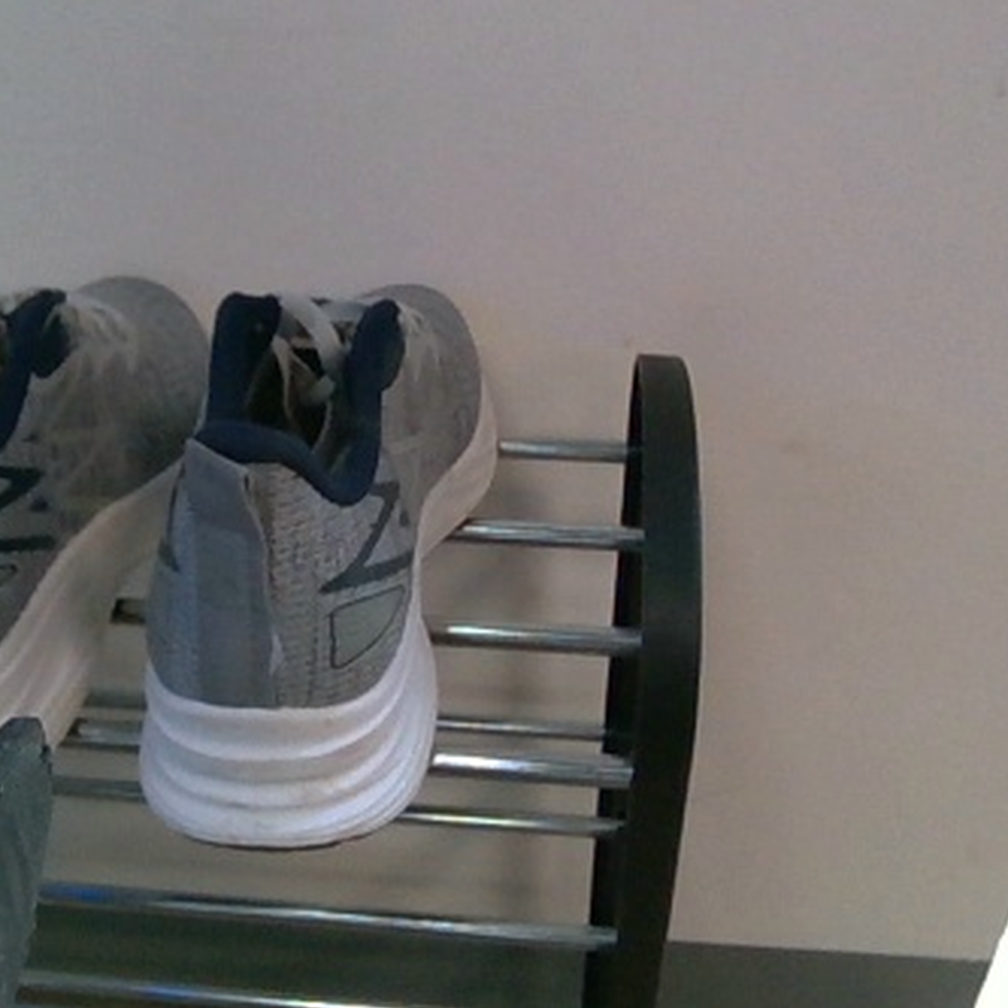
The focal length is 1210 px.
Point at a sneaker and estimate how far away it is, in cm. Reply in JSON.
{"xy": [364, 385], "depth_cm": 35.0}
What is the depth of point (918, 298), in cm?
53.0
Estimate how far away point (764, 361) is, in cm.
54.9
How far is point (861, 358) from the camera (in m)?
0.545
